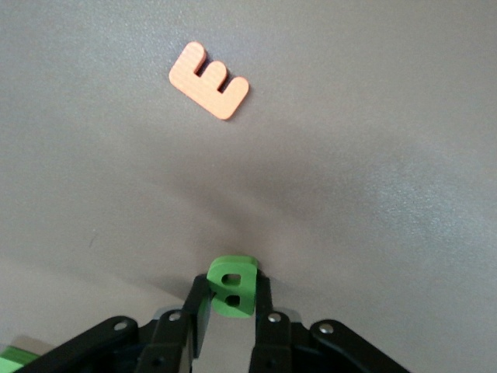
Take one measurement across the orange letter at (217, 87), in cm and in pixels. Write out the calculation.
Real span ≈ 3.2 cm
Edge pixels: (178, 58), (239, 104)
Span in pixels = √((239 − 178)² + (104 − 58)²) = 76 px
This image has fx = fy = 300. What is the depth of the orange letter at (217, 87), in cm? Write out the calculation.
Depth = focal length × real span ÷ span in pixels = 300 × 3.2 ÷ 76 = 12.6 cm
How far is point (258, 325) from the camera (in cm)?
11.5
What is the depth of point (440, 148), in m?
0.144
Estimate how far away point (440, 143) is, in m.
0.144
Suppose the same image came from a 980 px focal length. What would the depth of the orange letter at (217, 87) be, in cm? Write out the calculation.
Depth = focal length × real span ÷ span in pixels = 980 × 3.2 ÷ 76 = 41.3 cm
